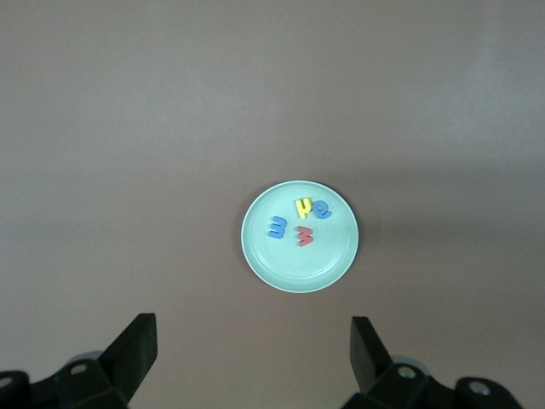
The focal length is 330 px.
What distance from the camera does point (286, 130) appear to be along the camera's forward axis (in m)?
0.552

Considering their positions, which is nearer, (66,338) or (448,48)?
(448,48)

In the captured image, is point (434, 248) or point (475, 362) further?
point (475, 362)

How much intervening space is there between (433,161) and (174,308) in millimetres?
535

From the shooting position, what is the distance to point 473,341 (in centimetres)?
60.5

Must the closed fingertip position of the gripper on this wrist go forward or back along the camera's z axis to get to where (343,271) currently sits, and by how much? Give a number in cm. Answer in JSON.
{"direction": "forward", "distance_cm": 40.2}

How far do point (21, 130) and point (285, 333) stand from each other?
600 mm

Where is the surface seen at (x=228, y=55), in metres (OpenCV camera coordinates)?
(-0.075, -0.247, 0.533)

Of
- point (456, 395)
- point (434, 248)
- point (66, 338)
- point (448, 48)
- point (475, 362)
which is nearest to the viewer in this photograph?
point (456, 395)

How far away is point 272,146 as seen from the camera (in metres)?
0.559

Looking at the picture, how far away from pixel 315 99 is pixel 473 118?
0.257 meters

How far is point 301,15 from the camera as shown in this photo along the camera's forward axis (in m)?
0.515

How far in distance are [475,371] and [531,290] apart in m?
0.183

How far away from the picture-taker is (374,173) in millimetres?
557

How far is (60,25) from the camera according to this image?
53.8 cm

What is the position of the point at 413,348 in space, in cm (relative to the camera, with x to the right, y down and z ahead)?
(25.9, 26.2, 61.4)

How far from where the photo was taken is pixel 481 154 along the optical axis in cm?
54.1

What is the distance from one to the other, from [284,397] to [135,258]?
1.307ft

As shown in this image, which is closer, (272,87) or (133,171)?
(272,87)

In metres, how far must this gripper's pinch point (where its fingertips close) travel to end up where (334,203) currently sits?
0.420

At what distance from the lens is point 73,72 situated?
552 mm

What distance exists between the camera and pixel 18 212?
60.7 cm

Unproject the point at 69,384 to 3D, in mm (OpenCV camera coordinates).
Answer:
(-64, 55, 101)

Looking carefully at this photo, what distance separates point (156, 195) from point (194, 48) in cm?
25.6

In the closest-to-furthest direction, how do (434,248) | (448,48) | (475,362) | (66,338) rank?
(448,48), (434,248), (475,362), (66,338)

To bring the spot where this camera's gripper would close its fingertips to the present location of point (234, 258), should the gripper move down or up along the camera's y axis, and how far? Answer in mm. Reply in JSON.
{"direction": "down", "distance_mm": 30}

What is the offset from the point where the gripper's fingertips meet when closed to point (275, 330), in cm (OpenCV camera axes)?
(1.1, 16.9, 46.0)
